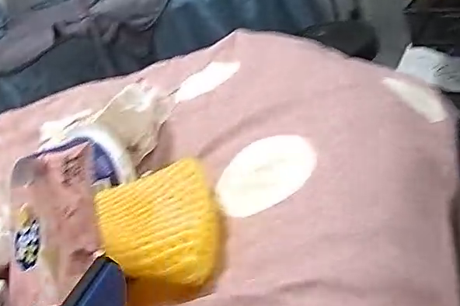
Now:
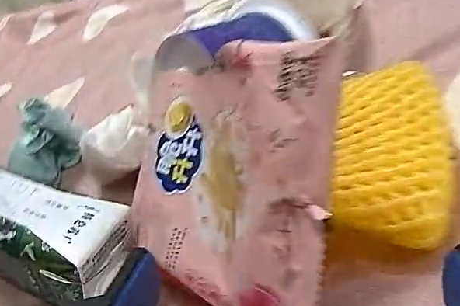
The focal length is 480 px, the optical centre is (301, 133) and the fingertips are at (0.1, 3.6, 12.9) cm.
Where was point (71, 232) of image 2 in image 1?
out of view
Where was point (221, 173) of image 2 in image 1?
[52, 248]
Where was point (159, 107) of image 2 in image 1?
[14, 213]
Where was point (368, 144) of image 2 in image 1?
[150, 219]
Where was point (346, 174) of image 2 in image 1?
[135, 240]
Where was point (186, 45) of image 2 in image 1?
[27, 166]
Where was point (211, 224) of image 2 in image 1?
[51, 283]
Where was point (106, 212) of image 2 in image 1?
out of view
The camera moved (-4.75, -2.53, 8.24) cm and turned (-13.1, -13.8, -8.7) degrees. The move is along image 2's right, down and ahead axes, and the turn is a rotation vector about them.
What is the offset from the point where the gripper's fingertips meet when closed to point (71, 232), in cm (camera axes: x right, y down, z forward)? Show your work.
In image 1: out of view, so can't triangulate
Depth ≈ 18.9 cm
Right of the camera ≈ -10.1 cm
Down from the camera ≈ 4.3 cm
From the fingertips = (right, down, depth) − fingertips = (-10.1, 4.3, 18.9) − (0.1, 3.6, 12.9) = (-10.2, 0.7, 6.0) cm
Would closing now pinch that exact spot? no
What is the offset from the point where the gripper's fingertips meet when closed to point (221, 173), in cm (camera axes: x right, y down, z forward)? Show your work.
In image 1: (52, 248)
Lens distortion: too large to triangulate
Depth ≈ 17.6 cm
Right of the camera = (x − centre x) × depth ÷ focal length = (221 − 301) × 17.6 ÷ 480 = -2.9 cm
Down from the camera = (y − centre y) × depth ÷ focal length = (173 − 133) × 17.6 ÷ 480 = 1.5 cm
From the fingertips = (right, down, depth) − fingertips = (-2.9, 1.5, 17.6) − (0.1, 3.6, 12.9) = (-3.0, -2.1, 4.7) cm
Would closing now pinch that exact spot? no
